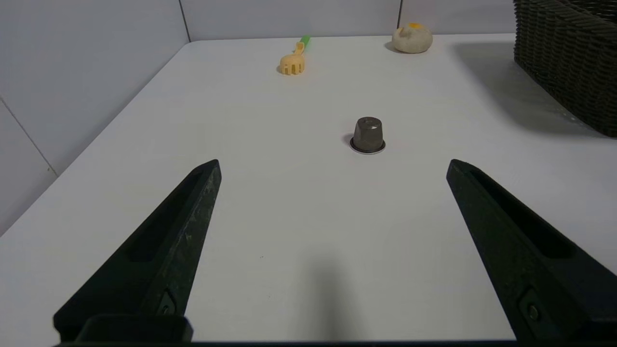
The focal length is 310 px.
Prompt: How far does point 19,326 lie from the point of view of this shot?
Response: 19.2 centimetres

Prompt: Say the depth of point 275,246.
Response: 23.3 centimetres

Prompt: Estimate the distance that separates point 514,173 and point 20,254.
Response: 41.4 centimetres

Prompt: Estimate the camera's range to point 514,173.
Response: 28.3 centimetres

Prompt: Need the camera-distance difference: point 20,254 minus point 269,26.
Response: -35.4 centimetres

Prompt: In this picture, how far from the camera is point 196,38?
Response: 60.4 centimetres

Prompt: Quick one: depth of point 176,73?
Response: 48.7 centimetres

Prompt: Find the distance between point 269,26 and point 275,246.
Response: 48.6 centimetres

